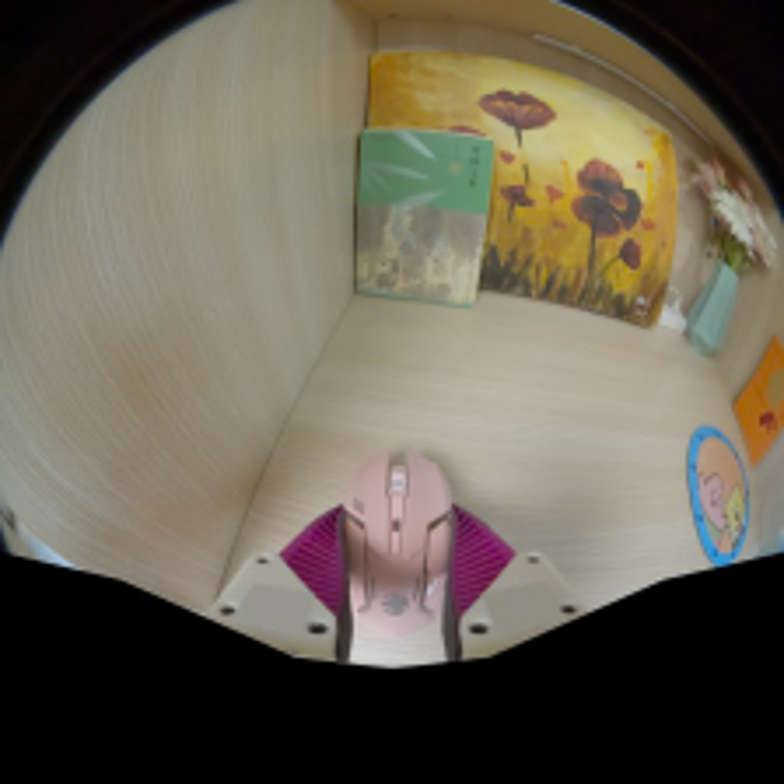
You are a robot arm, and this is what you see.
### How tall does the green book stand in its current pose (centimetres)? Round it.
22 cm

